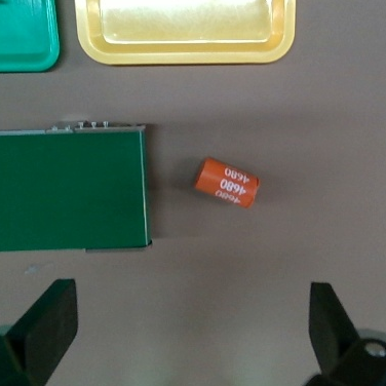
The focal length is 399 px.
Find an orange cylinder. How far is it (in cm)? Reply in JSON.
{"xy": [227, 182], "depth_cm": 52.1}
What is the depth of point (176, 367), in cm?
63.6
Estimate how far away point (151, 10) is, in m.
0.50
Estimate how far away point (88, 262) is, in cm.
58.1
